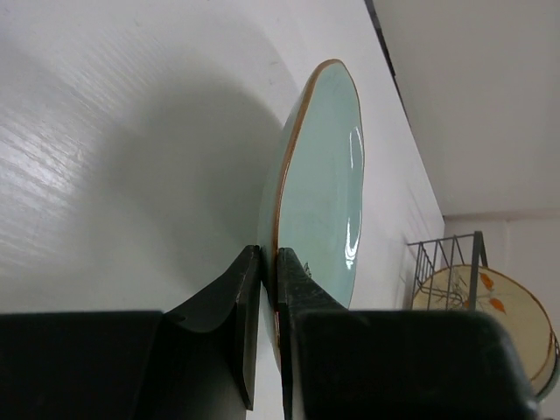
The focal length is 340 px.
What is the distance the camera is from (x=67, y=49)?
0.489 ft

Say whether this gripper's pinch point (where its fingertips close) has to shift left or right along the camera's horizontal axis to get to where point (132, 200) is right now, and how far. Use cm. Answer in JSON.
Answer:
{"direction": "left", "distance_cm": 7.1}

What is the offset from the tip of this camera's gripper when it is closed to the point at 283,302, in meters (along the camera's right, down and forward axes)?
(0.006, 0.005, -0.064)

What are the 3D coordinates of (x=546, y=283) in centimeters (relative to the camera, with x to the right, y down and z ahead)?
(60.2, 15.7, 77.2)

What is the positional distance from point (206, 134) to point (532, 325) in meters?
0.605

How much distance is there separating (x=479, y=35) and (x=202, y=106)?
17.82 inches

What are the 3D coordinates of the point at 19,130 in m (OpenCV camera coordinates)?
(-0.105, -0.034, 0.135)

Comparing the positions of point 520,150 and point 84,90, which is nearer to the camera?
point 84,90

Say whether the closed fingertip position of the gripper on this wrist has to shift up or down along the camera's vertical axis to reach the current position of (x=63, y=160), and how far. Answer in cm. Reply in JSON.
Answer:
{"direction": "up", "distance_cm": 4.0}

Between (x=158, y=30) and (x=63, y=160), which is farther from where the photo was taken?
(x=158, y=30)

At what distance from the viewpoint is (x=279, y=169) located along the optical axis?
0.488 feet

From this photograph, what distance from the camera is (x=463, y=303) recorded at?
21.47 inches

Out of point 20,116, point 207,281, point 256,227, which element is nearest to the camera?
point 20,116

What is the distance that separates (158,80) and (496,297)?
2.033 feet

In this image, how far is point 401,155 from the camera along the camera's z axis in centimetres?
56.6

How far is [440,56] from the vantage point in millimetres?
514

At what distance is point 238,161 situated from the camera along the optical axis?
0.241 m

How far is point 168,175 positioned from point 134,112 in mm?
37

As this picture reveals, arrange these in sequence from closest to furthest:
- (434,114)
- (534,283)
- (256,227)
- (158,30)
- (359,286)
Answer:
(158,30) < (256,227) < (359,286) < (434,114) < (534,283)

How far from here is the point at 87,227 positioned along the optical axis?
0.157 meters

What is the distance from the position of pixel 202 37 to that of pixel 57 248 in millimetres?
147

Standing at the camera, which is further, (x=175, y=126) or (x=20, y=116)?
(x=175, y=126)

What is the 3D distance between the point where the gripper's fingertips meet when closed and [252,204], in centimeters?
10.9

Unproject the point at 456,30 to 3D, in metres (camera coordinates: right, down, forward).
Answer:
(0.242, -0.258, 0.472)

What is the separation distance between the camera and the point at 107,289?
0.164 m

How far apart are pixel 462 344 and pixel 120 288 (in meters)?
0.171

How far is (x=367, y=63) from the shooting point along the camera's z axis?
44.2cm
